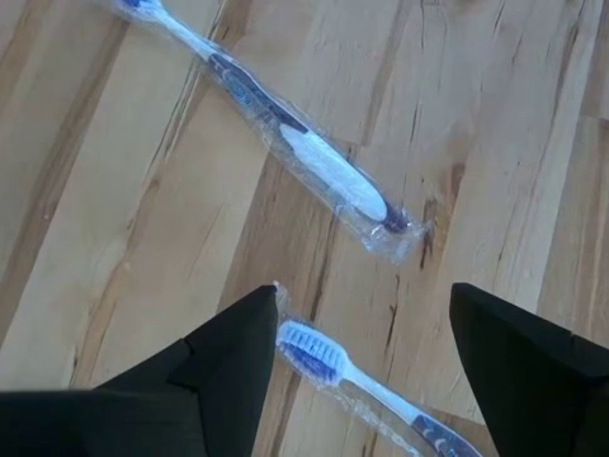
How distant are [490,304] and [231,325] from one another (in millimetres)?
56

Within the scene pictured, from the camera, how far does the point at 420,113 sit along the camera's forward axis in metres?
0.186

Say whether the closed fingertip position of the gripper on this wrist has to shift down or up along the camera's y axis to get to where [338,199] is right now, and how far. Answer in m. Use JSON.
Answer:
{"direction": "up", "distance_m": 0.031}

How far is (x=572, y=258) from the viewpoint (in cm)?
16.7

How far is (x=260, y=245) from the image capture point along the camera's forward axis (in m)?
0.183

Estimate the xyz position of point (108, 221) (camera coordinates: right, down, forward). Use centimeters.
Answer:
(-8.9, -0.3, 19.3)

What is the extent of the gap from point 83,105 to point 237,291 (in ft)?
0.388

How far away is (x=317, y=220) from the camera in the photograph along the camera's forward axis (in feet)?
0.597

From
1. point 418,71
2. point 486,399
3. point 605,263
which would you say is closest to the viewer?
point 486,399

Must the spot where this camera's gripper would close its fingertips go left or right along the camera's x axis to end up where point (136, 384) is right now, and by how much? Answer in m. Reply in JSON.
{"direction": "left", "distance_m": 0.042}

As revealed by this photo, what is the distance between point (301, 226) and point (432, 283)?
0.061 m

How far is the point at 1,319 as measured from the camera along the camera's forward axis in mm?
190

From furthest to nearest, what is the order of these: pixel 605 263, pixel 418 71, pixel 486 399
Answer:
1. pixel 418 71
2. pixel 605 263
3. pixel 486 399

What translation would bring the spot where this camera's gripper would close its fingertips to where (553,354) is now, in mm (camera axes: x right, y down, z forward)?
(23, 2, -44)

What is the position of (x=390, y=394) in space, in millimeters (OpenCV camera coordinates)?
(35, 68, 165)

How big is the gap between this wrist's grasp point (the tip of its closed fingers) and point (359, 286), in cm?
6.7

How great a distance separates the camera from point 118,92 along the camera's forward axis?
0.204 metres

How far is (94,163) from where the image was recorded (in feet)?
0.651

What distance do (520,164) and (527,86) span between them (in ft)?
0.124

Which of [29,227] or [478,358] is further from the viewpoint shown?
[29,227]

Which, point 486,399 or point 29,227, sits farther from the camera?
point 29,227

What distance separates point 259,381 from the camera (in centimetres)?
8.8

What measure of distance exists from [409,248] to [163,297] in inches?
4.30

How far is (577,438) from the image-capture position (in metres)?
0.058

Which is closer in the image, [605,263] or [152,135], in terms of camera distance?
[605,263]

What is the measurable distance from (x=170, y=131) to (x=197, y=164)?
0.070 ft

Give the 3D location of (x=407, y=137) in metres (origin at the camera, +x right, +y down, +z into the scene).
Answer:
(0.047, -0.041, 0.184)
